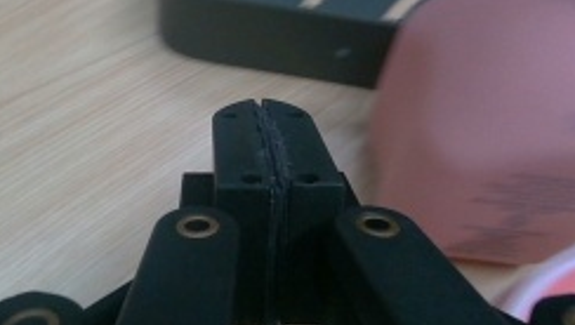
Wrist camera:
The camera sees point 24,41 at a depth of 23.1 cm.
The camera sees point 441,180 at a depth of 16.1 cm.
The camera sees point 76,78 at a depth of 22.3 cm.
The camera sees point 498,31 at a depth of 13.8 cm.
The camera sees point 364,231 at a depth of 7.7 cm.
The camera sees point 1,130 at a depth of 20.3 cm.
